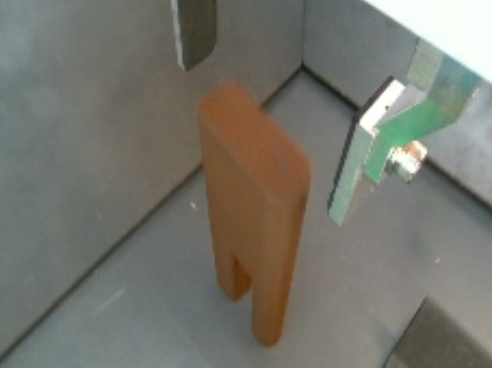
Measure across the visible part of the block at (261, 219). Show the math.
True size: about 14.7 cm
Edges: (247, 94), (276, 341)
Apparent size = sqrt((276 - 247)^2 + (341 - 94)^2) = 249 px
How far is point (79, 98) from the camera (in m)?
0.274
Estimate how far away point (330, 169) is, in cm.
33.9
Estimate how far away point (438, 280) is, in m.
0.284
